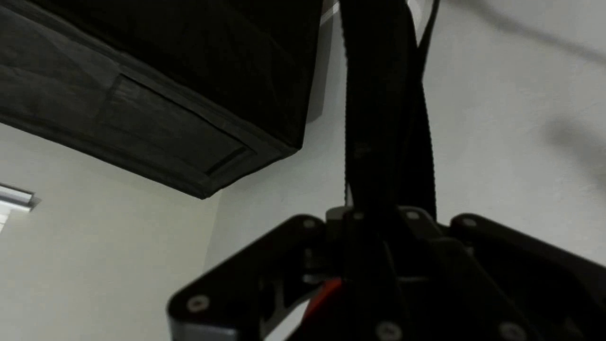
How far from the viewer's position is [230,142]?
0.867 meters

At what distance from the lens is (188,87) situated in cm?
67.8

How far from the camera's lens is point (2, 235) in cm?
97.1

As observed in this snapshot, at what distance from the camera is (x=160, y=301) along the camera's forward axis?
1.188m

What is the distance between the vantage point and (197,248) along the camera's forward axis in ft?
4.297

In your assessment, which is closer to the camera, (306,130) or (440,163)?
(440,163)

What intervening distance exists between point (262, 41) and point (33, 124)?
60.6cm

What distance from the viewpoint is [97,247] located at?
1106mm

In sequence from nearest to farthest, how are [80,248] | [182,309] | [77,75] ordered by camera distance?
[182,309]
[77,75]
[80,248]

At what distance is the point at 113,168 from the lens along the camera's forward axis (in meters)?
1.193

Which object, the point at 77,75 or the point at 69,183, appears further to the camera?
the point at 69,183

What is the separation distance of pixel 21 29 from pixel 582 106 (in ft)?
2.945

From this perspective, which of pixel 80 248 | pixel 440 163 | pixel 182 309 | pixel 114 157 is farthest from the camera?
pixel 80 248

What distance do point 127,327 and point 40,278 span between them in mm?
291

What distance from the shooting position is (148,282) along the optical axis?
1179 millimetres

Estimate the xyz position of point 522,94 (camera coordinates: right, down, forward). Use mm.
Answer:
(327, -115, 523)

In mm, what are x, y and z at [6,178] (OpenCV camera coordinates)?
(-863, 20, 1006)

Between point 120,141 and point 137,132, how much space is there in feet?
0.238

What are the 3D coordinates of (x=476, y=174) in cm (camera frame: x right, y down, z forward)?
(26.4, 0.5, 53.5)

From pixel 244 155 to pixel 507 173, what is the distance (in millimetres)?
605

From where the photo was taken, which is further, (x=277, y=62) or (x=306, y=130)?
(x=306, y=130)

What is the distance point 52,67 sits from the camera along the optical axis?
0.707 metres

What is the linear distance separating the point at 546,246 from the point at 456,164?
1.604 feet
